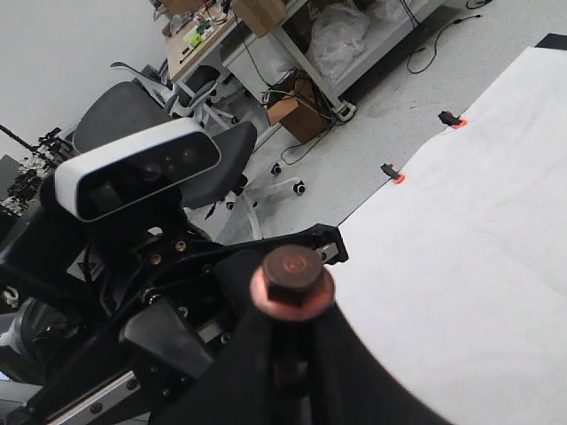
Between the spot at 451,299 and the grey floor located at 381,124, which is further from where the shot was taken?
That's the grey floor located at 381,124.
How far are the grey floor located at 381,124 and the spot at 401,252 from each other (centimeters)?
About 174 cm, straight-line.
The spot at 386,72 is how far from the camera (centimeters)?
It's 260 cm away.
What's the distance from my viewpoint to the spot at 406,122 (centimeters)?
213 cm or so.
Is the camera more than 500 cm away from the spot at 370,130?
No.
